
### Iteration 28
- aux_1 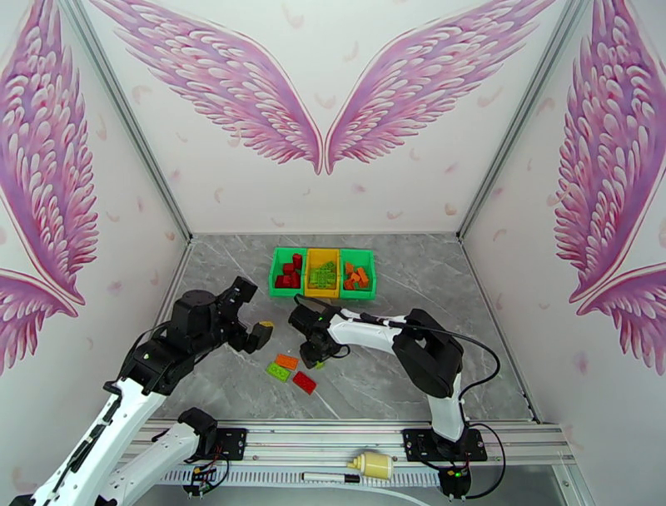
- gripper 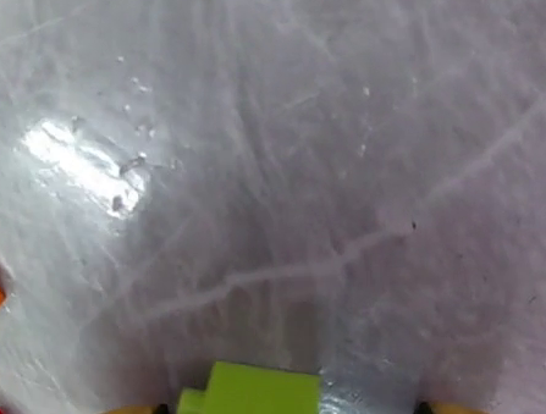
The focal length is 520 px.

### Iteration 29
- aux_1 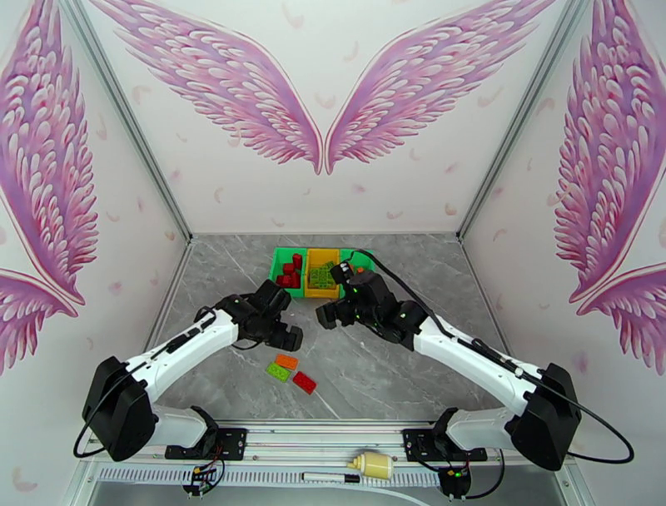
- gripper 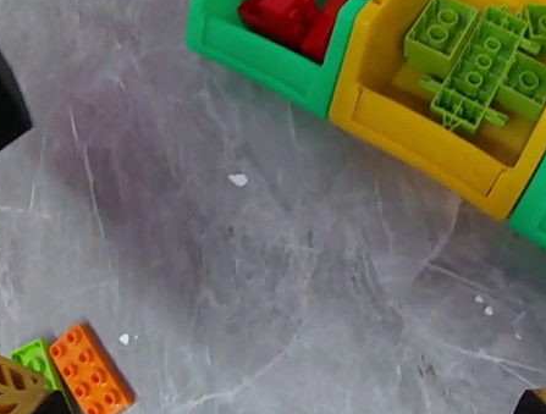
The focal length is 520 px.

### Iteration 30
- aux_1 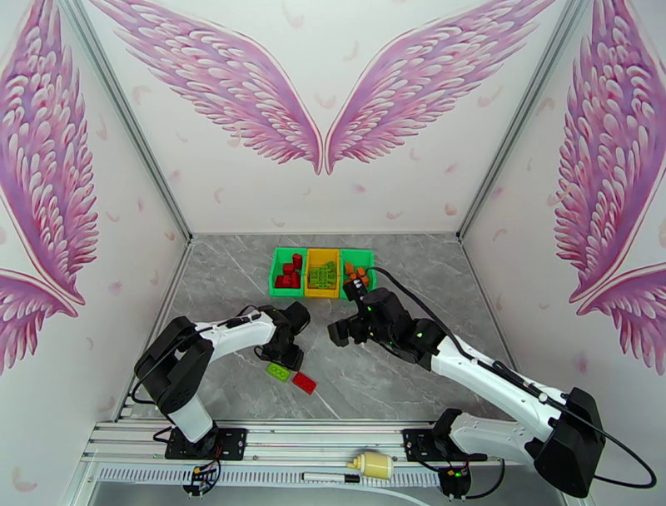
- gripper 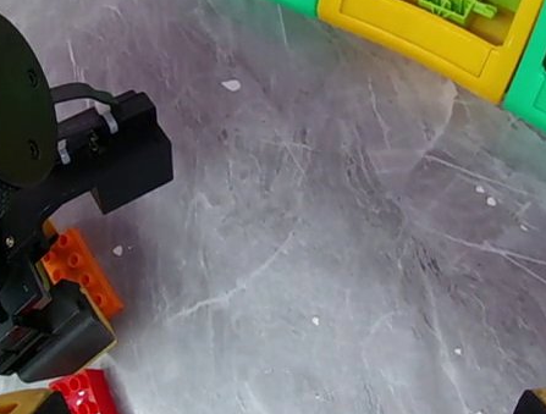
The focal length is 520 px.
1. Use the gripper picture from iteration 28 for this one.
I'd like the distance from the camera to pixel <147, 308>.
3.5 in.
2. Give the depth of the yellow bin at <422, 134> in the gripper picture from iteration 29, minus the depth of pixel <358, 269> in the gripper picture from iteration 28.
7.4 in.
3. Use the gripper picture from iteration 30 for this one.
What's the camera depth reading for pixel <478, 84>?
9.8 in.
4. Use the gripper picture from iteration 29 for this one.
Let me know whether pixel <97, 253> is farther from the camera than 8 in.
Yes.
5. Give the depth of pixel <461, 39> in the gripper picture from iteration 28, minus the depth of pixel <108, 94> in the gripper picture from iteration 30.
-7.0 in.
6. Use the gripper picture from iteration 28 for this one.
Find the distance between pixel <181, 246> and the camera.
3.3 in.
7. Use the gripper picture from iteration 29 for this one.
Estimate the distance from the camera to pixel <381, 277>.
11.6 in.
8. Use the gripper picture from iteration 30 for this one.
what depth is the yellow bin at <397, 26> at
10.4 in.
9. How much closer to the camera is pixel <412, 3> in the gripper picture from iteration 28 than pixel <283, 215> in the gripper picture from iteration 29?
10.0 in.
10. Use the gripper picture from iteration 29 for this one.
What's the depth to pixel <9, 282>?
13.6 in.
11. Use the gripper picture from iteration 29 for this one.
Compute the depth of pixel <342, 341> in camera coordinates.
11.3 in.
